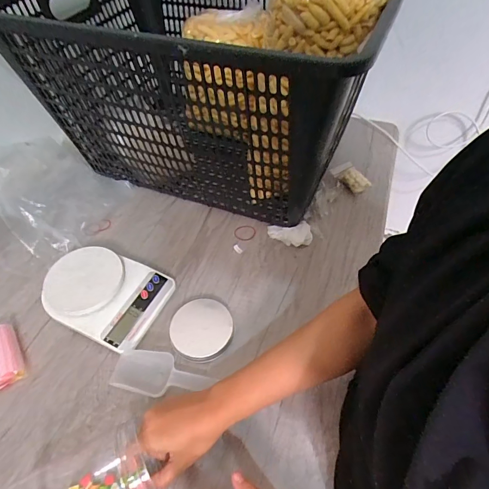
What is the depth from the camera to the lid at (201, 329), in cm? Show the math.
Edges: (169, 329), (233, 329)
True size across the line of sight ≈ 9.0 cm
Size in pixels = 233 − 169 = 64 px
Focal length ≈ 350 px
Depth = focal length × true size / size in pixels = 350 × 9.0 / 64 = 49.2 cm
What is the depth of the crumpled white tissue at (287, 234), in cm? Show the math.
Edges: (269, 237), (311, 231)
True size across the line of sight ≈ 7.0 cm
Size in pixels = √((311 − 269)² + (237 − 231)²) = 42 px
Depth = focal length × true size / size in pixels = 350 × 7.0 / 42 = 58.3 cm
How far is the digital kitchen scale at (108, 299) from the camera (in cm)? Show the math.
Edges: (50, 267), (155, 319)
True size across the line of sight ≈ 17.2 cm
Size in pixels = √((155 − 50)² + (319 − 267)²) = 117 px
Depth = focal length × true size / size in pixels = 350 × 17.2 / 117 = 51.5 cm
